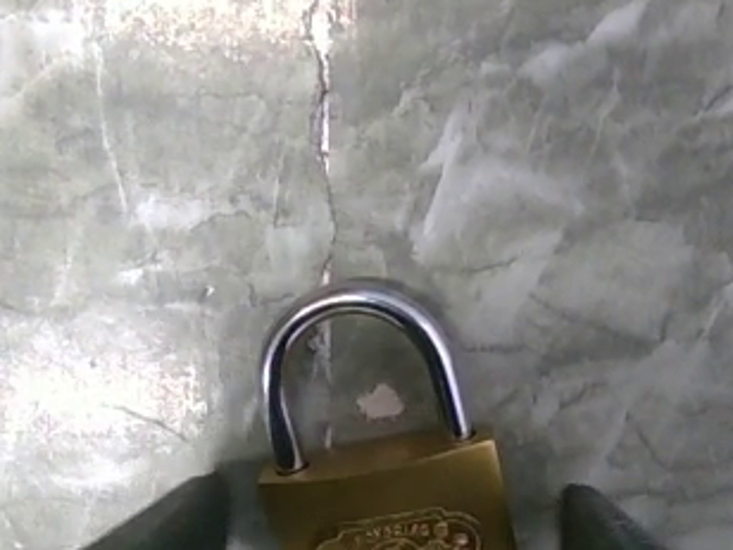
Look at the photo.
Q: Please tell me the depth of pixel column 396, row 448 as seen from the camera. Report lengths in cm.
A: It's roughly 14.3 centimeters from the lens.
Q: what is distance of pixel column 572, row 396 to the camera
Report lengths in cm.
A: The depth is 14.4 centimeters.
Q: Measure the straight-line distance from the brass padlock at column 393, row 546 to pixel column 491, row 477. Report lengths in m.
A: 0.018 meters
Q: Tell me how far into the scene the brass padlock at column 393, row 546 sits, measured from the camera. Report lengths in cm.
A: The camera is 13.9 centimeters from the brass padlock at column 393, row 546.
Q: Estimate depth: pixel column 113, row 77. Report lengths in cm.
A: I'd estimate 14.0 centimeters.
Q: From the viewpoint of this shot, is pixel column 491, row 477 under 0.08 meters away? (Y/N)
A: N.
